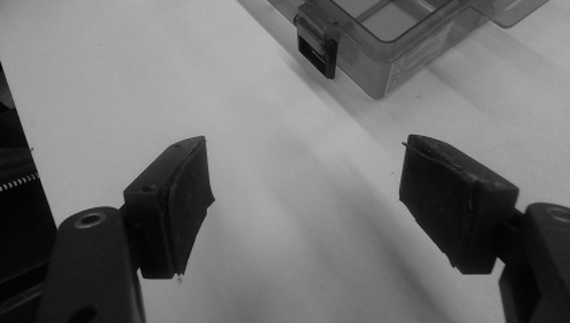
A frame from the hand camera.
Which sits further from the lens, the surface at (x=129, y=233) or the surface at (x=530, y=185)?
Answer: the surface at (x=530, y=185)
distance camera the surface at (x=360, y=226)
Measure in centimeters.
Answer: 12.7 centimeters
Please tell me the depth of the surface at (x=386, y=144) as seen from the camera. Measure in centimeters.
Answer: 13.9 centimeters
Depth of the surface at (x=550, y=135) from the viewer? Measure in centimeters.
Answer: 12.7 centimeters
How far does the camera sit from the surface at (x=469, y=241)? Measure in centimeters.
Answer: 7.2 centimeters
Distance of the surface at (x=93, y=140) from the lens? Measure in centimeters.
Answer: 17.2 centimeters
